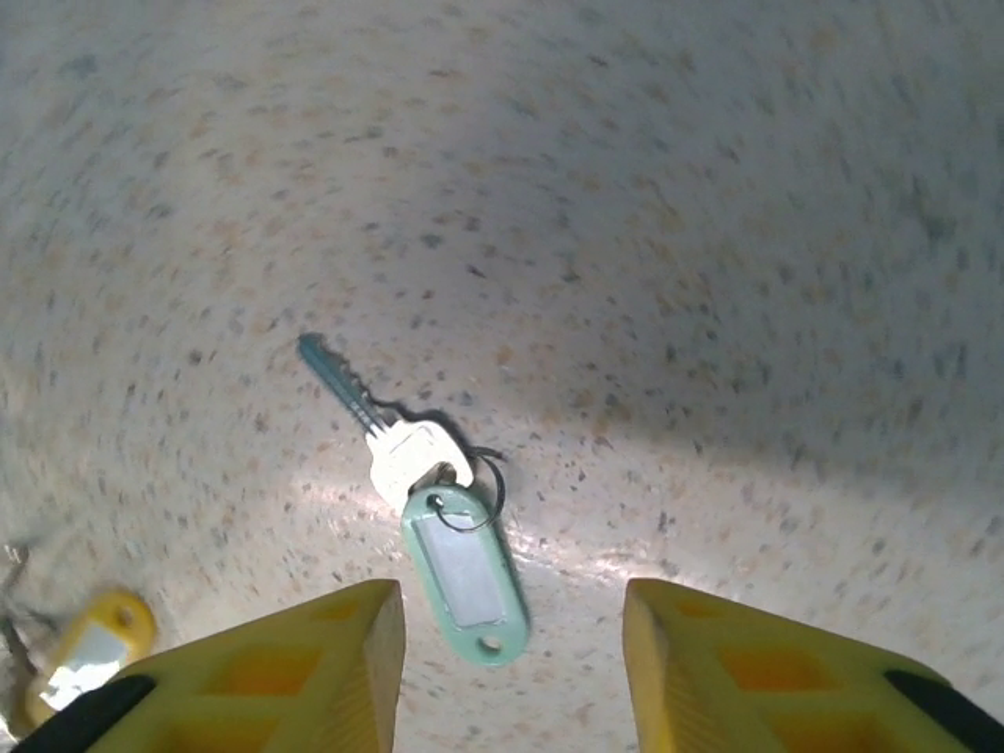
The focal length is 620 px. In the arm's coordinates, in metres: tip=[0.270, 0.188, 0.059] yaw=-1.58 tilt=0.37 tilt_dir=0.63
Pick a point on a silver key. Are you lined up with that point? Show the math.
Silver key: at (410, 451)
Spot straight below the gripper: (561, 500)
Gap right in the picture: about -0.036 m
Gap up in the picture: about 0.011 m
Picture right, in the arm's axes = (cos(yaw), sin(yaw)) = (cos(-1.58), sin(-1.58)) = (-0.009, -1.000)
Picture up, in the arm's axes = (-sin(yaw), cos(yaw)) = (1.000, -0.009)
Move = gap right * picture right + gap up * picture up = -0.036 * (-0.009, -1.000) + 0.011 * (1.000, -0.009) = (0.011, 0.036) m
Target = tip + move = (0.270, 0.188) + (0.011, 0.036) = (0.281, 0.224) m
Length of the move = sqrt(0.011^2 + 0.036^2) = 0.038 m
Lined up (within 0.02 m)? 0.038 >= 0.02, so no
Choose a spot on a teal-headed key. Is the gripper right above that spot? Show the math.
Teal-headed key: at (465, 568)
Spot straight below the gripper: (561, 500)
Gap right in the picture: about -0.023 m
Gap up in the picture: about -0.018 m
Picture right, in the arm's axes = (cos(yaw), sin(yaw)) = (cos(-1.58), sin(-1.58)) = (-0.009, -1.000)
Picture up, in the arm's axes = (-sin(yaw), cos(yaw)) = (1.000, -0.009)
Move = gap right * picture right + gap up * picture up = -0.023 * (-0.009, -1.000) + (-0.018) * (1.000, -0.009) = (-0.018, 0.023) m
Target = tip + move = (0.270, 0.188) + (-0.018, 0.023) = (0.252, 0.211) m
Length of the move = sqrt((-0.018)^2 + 0.023^2) = 0.029 m
Lined up (within 0.02 m)? 0.029 >= 0.02, so no
